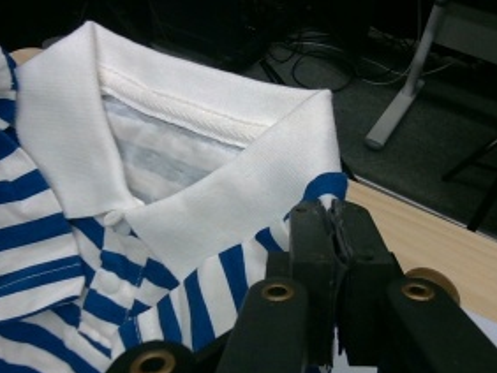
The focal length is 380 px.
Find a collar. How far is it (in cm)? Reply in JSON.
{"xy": [270, 118], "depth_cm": 13.5}
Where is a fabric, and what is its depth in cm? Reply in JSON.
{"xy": [180, 152], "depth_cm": 14.2}
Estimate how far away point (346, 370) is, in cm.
23.9
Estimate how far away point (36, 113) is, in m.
0.156
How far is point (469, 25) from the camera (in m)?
1.283
